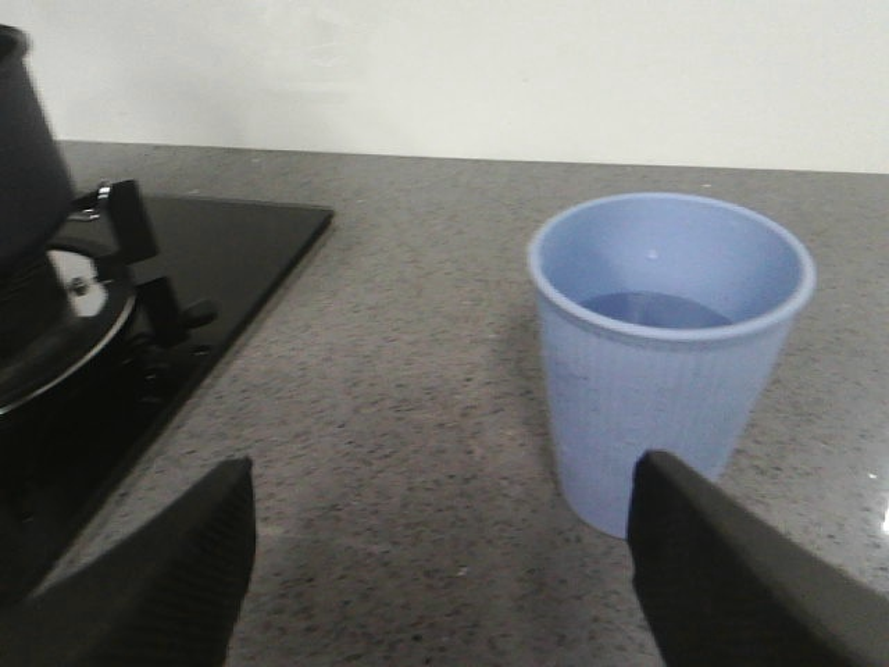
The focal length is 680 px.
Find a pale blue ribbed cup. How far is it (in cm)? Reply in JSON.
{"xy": [696, 284], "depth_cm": 24.7}
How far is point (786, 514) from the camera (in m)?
0.26
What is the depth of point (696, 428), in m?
0.20
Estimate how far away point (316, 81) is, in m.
0.53
